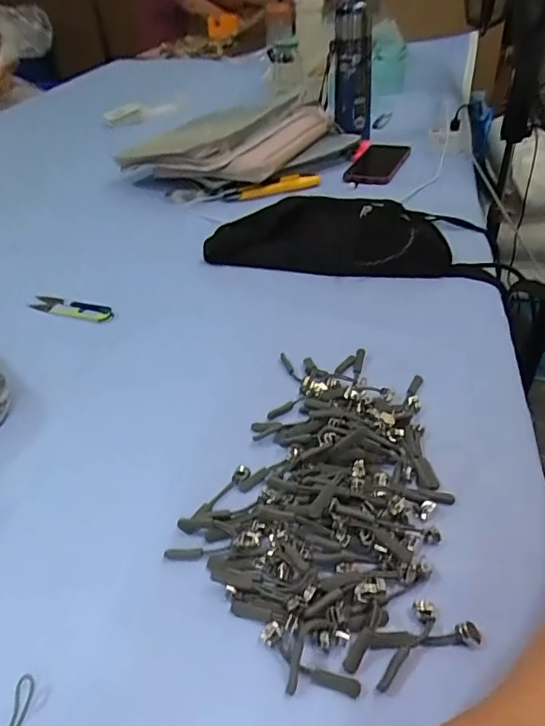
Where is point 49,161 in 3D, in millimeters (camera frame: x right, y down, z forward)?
(-553, -500, 1232)

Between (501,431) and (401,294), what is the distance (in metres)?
0.214

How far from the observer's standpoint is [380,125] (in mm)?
1023

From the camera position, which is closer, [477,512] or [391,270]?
[477,512]

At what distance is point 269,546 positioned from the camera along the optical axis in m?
0.327

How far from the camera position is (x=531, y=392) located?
1319mm

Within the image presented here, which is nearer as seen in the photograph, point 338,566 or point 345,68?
point 338,566

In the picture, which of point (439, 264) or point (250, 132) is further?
point (250, 132)

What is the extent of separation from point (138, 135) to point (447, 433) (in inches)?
38.06

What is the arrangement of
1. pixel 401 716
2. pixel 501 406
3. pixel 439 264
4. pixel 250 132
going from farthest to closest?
pixel 250 132 > pixel 439 264 > pixel 501 406 > pixel 401 716

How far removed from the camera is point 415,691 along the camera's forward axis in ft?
0.857

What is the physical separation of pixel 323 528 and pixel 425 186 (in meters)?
0.606

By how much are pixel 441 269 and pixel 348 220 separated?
0.120 meters

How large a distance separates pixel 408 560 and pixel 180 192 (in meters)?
0.665

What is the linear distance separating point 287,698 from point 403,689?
0.201ft

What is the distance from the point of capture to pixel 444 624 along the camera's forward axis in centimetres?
28.4

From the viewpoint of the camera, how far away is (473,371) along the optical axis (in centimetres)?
47.1

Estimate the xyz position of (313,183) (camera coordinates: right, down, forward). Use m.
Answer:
(0.065, -0.286, 0.788)

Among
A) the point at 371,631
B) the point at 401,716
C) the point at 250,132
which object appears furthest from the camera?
the point at 250,132

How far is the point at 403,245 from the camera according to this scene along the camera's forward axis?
1.829 feet

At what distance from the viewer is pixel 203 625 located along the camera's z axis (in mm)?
299

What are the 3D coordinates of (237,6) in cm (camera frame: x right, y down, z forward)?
(-15.6, -160.4, 222.8)

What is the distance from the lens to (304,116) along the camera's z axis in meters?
0.837
